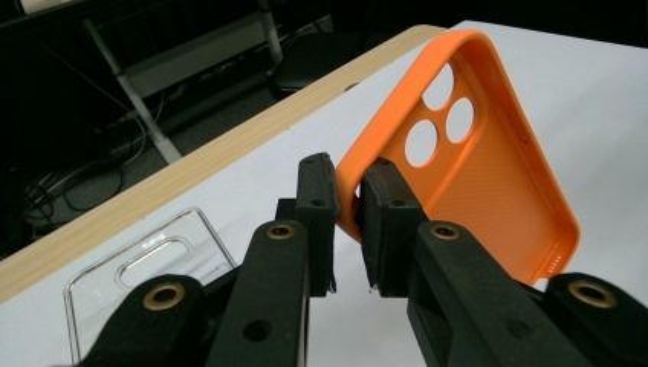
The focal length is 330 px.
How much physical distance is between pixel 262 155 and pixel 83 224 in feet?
0.750

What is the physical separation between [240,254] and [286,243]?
0.247 m

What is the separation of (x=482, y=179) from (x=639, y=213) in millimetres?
241

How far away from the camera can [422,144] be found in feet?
1.201

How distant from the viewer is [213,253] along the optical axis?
30.6 cm

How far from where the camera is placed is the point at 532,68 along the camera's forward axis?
0.437m

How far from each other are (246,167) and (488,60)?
0.322 metres

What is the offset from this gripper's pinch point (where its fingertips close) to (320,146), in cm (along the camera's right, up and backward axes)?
(-1.3, 5.1, -28.0)

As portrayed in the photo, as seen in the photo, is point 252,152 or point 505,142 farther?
point 252,152

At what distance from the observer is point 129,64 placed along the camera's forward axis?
152.3 cm

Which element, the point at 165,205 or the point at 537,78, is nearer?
the point at 165,205

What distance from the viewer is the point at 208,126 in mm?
1693

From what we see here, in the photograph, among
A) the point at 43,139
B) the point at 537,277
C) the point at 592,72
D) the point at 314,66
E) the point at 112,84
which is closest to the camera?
the point at 537,277

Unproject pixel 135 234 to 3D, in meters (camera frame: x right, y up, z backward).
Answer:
(-0.193, -0.053, -0.341)

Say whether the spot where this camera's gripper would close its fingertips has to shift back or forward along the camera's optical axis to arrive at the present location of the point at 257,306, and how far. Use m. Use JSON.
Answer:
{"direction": "back", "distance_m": 0.062}

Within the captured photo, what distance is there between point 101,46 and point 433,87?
1377 millimetres

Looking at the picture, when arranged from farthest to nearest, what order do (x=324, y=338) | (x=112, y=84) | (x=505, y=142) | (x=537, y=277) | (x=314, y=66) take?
(x=112, y=84), (x=314, y=66), (x=324, y=338), (x=537, y=277), (x=505, y=142)

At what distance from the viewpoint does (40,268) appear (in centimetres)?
35.0

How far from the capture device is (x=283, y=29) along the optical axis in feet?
7.363

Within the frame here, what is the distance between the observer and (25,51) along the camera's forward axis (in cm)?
121.3

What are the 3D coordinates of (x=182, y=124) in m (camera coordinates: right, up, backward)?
(-0.740, 0.310, -1.751)

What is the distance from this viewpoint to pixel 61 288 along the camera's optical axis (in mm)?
306

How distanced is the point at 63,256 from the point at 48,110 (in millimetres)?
1363

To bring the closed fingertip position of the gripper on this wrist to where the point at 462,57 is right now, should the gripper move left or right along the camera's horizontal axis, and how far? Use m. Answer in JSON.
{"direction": "right", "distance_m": 0.032}

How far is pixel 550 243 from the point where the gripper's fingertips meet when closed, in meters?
0.126

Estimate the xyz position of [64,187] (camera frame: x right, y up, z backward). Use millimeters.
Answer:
(-1190, -19, -1518)

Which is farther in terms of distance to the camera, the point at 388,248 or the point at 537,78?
the point at 537,78
